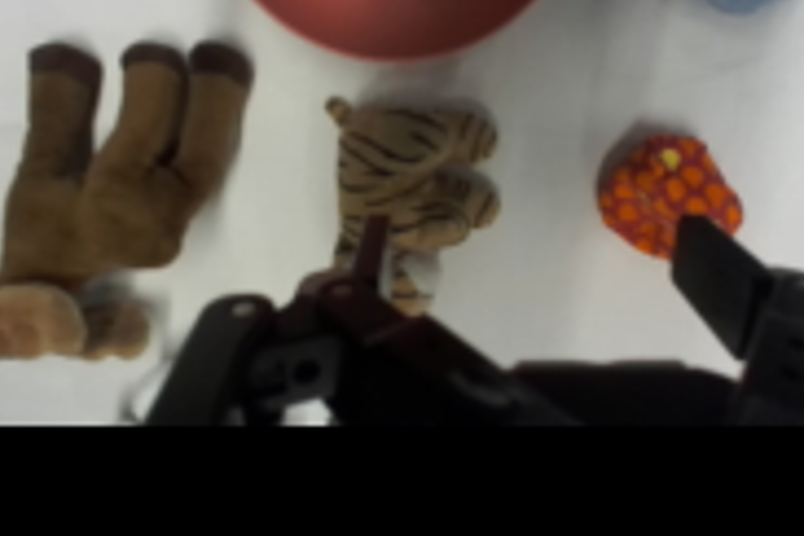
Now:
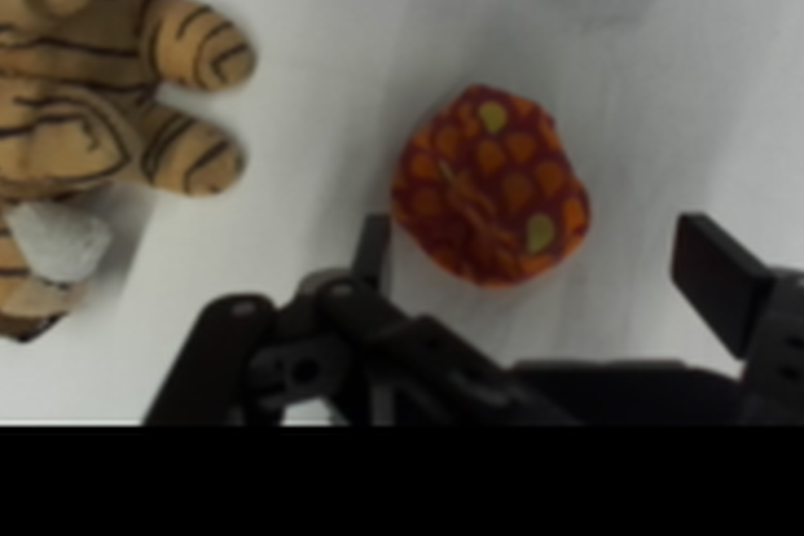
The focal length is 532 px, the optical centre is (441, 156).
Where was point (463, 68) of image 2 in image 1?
[634, 115]
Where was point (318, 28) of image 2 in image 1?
[533, 107]
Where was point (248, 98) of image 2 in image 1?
[495, 159]
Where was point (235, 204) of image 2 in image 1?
[499, 229]
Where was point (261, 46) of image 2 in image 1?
[499, 124]
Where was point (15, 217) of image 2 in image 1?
[405, 263]
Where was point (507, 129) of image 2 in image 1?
[682, 166]
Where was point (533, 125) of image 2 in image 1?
[698, 159]
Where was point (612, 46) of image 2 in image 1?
[742, 80]
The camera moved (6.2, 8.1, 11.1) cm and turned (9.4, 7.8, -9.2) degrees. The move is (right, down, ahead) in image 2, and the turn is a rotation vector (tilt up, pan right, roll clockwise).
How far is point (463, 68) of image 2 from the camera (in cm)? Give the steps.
Match in image 1: (634, 115)
Lens distortion: small
Corrected for the turn = (634, 115) rotated by (-9.4, -7.8, 9.2) degrees = (553, 227)
Shift in y = 227 - 68 = 159 px
Pixels from centre = 227 - 156 = 71 px
Depth = (focal length * move down - pixels from centre * move ahead) / shift = (532 * 8.1 - 71 * 11.1) / 159 = (4309.2 - 788.1) / 159 = 3521.1 / 159 = 22.1 cm
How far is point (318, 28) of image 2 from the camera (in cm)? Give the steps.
Match in image 1: (533, 107)
Lens distortion: small
Corrected for the turn = (533, 107) rotated by (-9.4, -7.8, 9.2) degrees = (459, 204)
Shift in y = 204 - 28 = 176 px
Pixels from centre = 204 - 156 = 48 px
Depth = (focal length * move down - pixels from centre * move ahead) / shift = (532 * 8.1 - 48 * 11.1) / 176 = (4309.2 - 532.8) / 176 = 3776.4 / 176 = 21.5 cm
